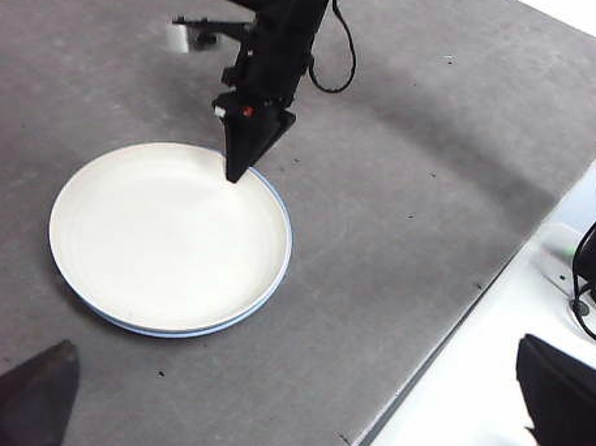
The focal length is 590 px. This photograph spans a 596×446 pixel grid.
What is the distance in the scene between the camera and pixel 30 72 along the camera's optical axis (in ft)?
2.420

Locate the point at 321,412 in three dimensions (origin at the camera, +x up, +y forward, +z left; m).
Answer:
(-0.157, 0.492, -0.019)

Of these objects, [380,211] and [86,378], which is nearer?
[86,378]

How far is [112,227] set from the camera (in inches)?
22.77

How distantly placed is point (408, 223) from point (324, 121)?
0.611 ft

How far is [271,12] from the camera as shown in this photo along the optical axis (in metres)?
0.469

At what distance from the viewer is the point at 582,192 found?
732 mm

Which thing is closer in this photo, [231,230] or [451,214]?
[231,230]

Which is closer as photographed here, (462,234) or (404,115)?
(462,234)

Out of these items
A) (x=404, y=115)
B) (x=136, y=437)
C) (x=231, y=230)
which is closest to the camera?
(x=136, y=437)

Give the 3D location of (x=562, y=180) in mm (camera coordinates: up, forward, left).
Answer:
(53, 735, -328)

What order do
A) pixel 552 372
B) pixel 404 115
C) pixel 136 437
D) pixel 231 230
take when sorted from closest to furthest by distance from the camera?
pixel 552 372 < pixel 136 437 < pixel 231 230 < pixel 404 115

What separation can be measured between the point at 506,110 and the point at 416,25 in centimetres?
22.6

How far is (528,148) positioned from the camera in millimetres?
769

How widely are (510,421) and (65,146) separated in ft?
1.739

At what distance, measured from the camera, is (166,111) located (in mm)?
723

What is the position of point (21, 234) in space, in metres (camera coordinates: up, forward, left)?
(-0.011, 0.573, 0.266)

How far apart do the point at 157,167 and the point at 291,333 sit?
0.756ft

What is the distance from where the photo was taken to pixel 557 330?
1.912 feet

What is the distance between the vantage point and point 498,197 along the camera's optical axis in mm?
699

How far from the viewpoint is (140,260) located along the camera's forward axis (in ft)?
1.853

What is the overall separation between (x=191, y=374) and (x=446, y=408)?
8.69 inches

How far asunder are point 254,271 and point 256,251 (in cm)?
2.6
